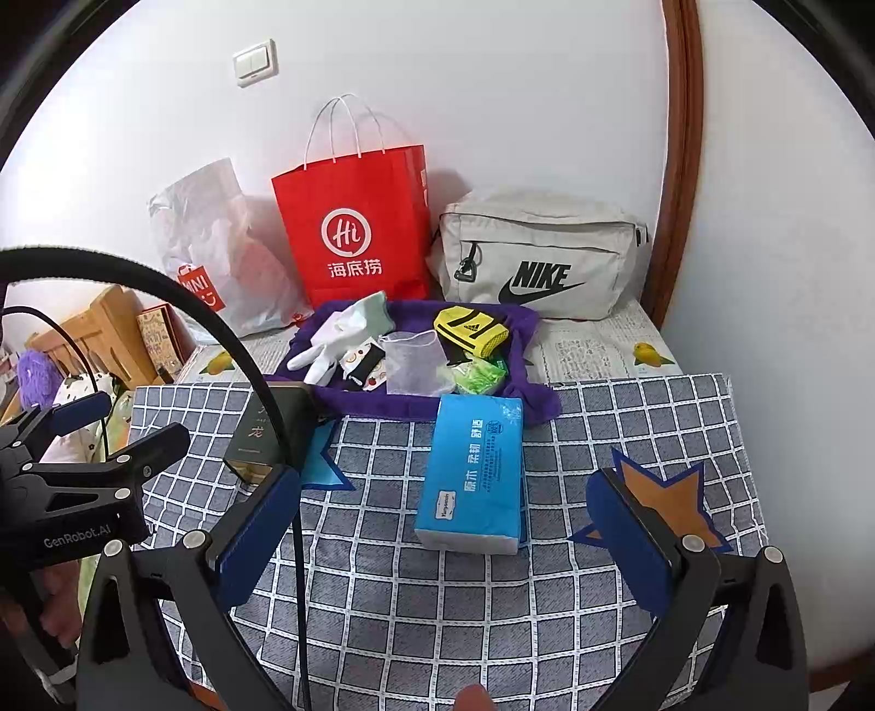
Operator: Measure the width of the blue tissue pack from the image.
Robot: roughly 8.8 centimeters
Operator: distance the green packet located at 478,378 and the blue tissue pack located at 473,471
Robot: roughly 14.8 centimeters
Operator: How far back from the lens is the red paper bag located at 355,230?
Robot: roughly 47.9 centimeters
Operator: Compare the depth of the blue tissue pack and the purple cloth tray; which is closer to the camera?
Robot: the blue tissue pack
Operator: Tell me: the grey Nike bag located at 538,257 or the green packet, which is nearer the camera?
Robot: the green packet
